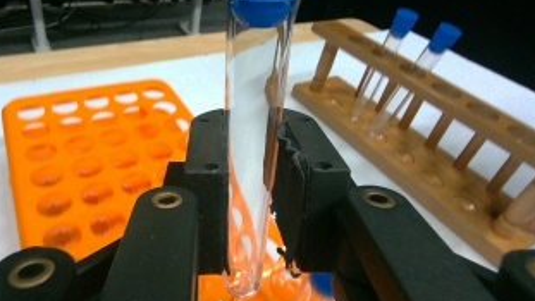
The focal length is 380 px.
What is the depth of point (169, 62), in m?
0.442
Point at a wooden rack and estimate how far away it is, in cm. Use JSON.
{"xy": [494, 219], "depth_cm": 28.4}
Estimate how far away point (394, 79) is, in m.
0.305
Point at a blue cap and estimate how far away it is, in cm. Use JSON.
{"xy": [446, 35], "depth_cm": 27.9}
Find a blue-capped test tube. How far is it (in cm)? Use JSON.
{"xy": [406, 16], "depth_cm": 29.5}
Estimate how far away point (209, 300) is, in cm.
16.7
